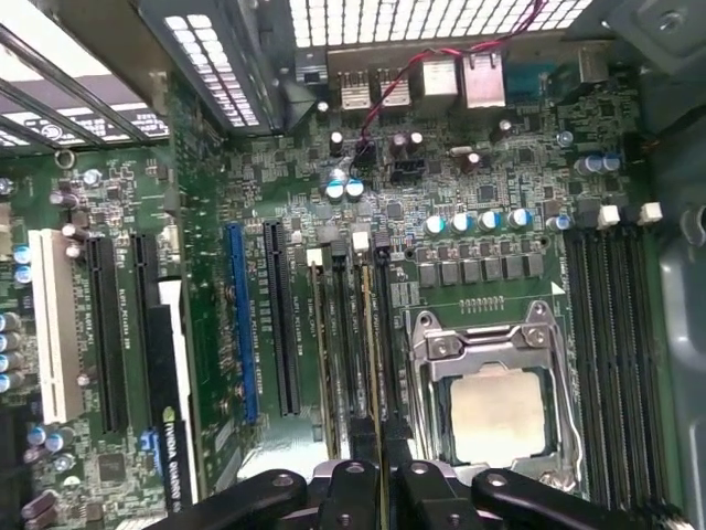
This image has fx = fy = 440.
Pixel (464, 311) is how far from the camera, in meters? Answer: 0.210
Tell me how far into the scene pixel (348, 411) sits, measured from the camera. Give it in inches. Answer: 8.0
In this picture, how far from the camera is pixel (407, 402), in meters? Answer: 0.207
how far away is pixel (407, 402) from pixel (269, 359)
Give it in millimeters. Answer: 69
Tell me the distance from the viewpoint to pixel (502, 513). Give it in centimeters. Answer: 10.3
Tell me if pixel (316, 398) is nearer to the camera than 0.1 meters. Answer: No
